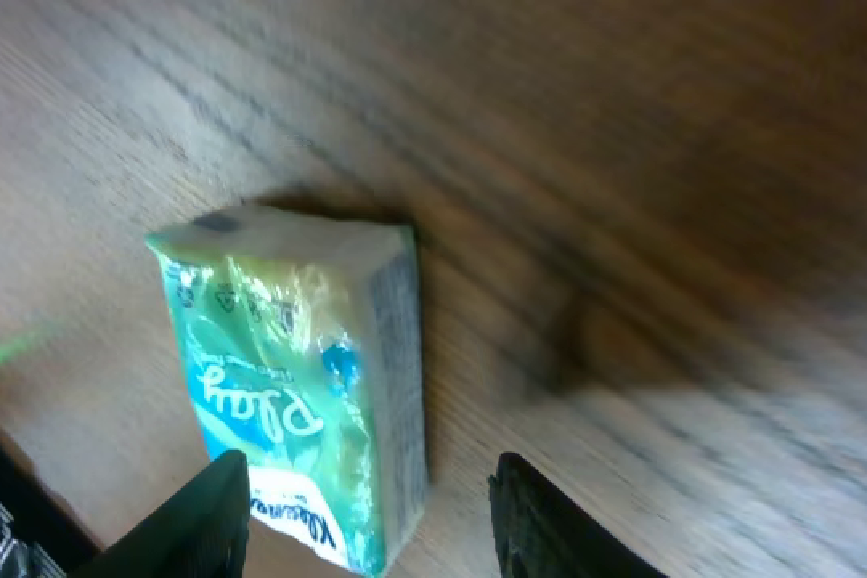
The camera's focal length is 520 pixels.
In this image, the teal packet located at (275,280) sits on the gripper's left.
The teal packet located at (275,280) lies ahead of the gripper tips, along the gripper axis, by 1 centimetre.
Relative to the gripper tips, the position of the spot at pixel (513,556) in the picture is lower.
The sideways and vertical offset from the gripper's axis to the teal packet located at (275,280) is 1.6 cm left and 3.5 cm up.
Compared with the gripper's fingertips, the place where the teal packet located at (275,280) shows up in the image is higher.
